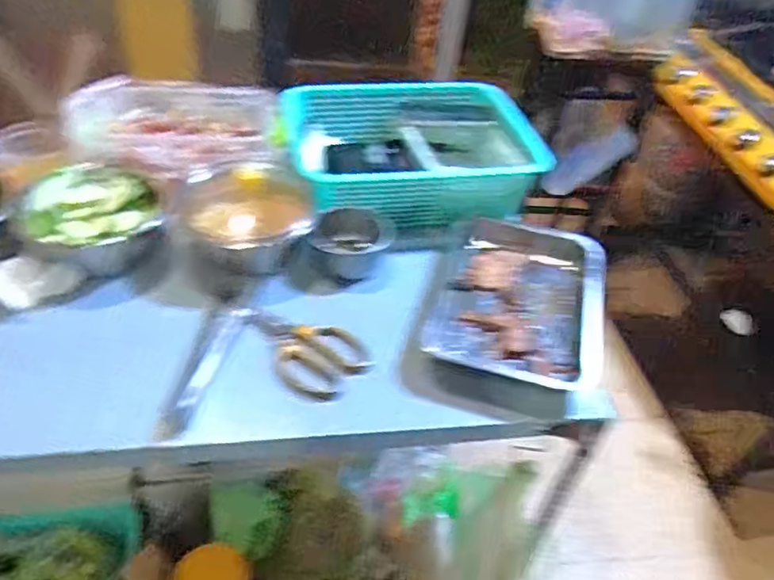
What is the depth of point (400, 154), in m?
0.953
